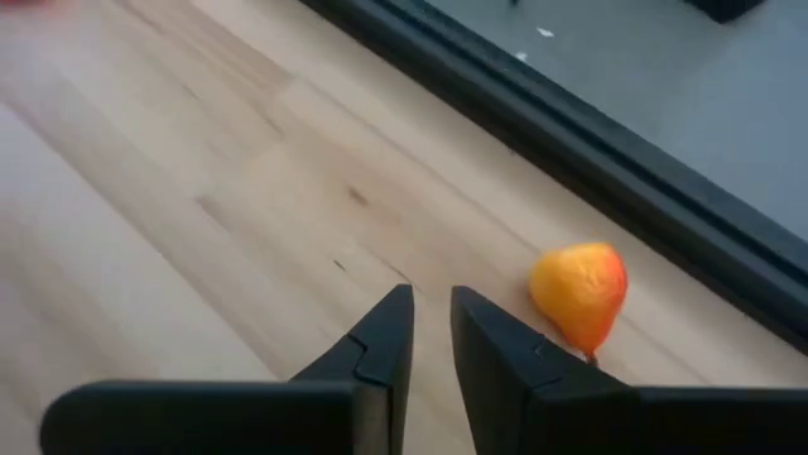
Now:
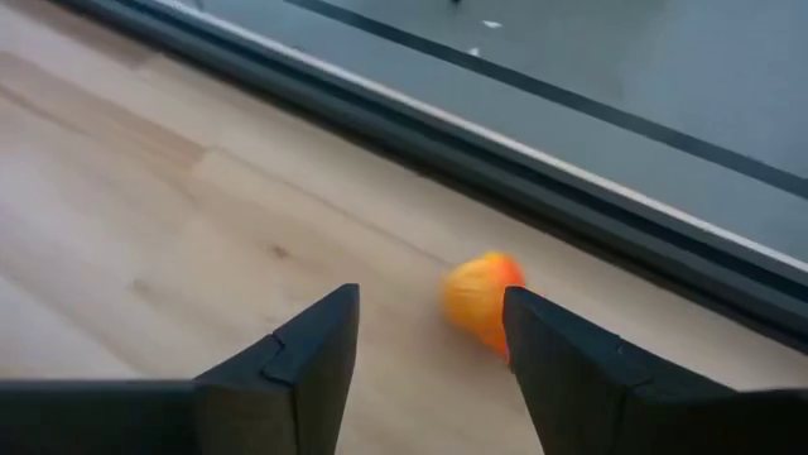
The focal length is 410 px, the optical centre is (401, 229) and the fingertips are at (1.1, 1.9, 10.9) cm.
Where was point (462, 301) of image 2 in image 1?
[562, 286]
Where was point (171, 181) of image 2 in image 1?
[251, 101]
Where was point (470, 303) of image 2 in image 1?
[570, 290]
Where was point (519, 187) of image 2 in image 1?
[623, 180]
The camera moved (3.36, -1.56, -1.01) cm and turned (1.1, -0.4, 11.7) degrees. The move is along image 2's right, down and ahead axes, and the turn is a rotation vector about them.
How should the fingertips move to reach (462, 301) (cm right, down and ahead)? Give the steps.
Match in image 1: (562, 286)
Lens distortion: small
Without the rotation = (562, 286) rotated by (-1.1, 0.4, -11.7) degrees = (575, 260)
Shift in x = 575 - 462 = 113 px
Pixels from centre = 575 - 401 = 174 px
Depth = (focal length * move right - pixels from centre * move ahead) / shift = (410 * 3.36 - 174 * (-1.01)) / 113 = (1377.6 - (-175.74)) / 113 = 1553.34 / 113 = 13.7 cm
Right of the camera = (x - centre x) * depth / focal length = (462 - 401) * 13.7 / 410 = 2.0 cm
Down from the camera = (y - centre y) * depth / focal length = (301 - 229) * 13.7 / 410 = 2.4 cm
Offset = (right, down, depth) - fingertips = (2.0, 2.4, 13.7) - (1.1, 1.9, 10.9) = (0.9, 0.5, 2.8) cm
Between the fingers? no
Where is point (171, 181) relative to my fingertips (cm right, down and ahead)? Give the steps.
Match in image 1: (251, 101)
Lens distortion: small
Without the rotation = (251, 101) rotated by (-1.1, 0.4, -11.7) degrees = (233, 142)
Shift in x = 233 - 171 = 62 px
Pixels from centre = 233 - 401 = -168 px
Depth = (focal length * move right - pixels from centre * move ahead) / shift = (410 * 3.36 - (-168) * (-1.01)) / 62 = (1377.6 - 169.68) / 62 = 1207.92 / 62 = 19.5 cm
Right of the camera = (x - centre x) * depth / focal length = (171 - 401) * 19.5 / 410 = -10.9 cm
Down from the camera = (y - centre y) * depth / focal length = (181 - 229) * 19.5 / 410 = -2.3 cm
Offset = (right, down, depth) - fingertips = (-10.9, -2.3, 19.5) - (1.1, 1.9, 10.9) = (-12.0, -4.2, 8.6) cm
Between the fingers? no
